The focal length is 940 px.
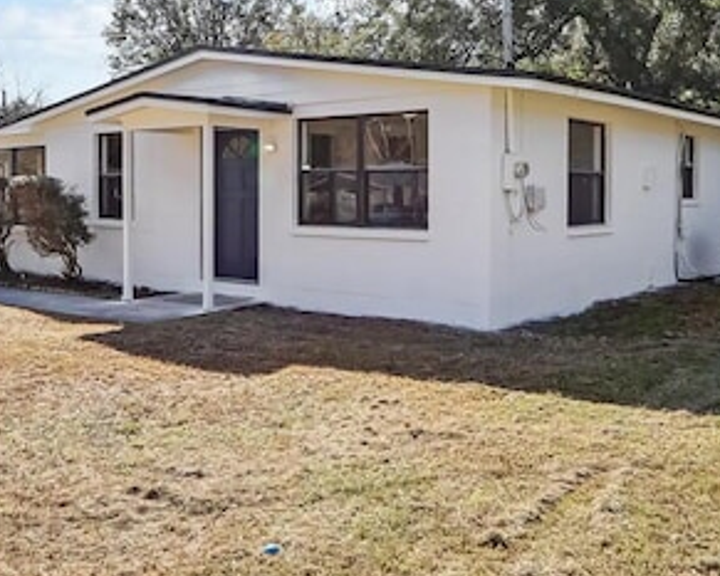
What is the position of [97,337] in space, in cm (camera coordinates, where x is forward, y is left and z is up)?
(841, 237, -44)

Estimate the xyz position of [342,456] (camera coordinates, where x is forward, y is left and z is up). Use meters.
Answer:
(5.05, 0.10, -0.87)

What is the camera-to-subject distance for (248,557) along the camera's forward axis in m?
3.74

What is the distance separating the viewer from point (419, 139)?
9231 millimetres

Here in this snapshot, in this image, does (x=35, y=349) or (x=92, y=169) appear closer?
(x=35, y=349)

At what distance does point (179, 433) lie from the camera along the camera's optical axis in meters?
5.43

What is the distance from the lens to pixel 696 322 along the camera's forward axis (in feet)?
32.0

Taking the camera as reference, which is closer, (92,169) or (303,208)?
(303,208)

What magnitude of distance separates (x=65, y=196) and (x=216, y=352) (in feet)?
16.5

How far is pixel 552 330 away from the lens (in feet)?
30.2

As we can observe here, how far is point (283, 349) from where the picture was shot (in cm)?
793

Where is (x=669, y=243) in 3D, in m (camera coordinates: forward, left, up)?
(12.65, -3.99, 0.62)

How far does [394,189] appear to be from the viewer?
945 centimetres

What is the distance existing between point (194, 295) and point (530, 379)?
5.09 metres

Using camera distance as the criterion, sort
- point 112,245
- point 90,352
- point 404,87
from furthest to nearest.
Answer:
point 112,245
point 404,87
point 90,352

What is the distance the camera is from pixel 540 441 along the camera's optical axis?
5410mm

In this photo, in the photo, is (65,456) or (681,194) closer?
(65,456)

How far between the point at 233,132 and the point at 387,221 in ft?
7.59

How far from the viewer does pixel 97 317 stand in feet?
31.1

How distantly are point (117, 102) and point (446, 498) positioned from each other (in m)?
8.12

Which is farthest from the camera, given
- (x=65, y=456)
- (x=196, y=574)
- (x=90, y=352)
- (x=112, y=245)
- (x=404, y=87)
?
(x=112, y=245)

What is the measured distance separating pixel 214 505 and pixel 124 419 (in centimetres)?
165

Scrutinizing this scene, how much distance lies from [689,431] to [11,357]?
5.06m
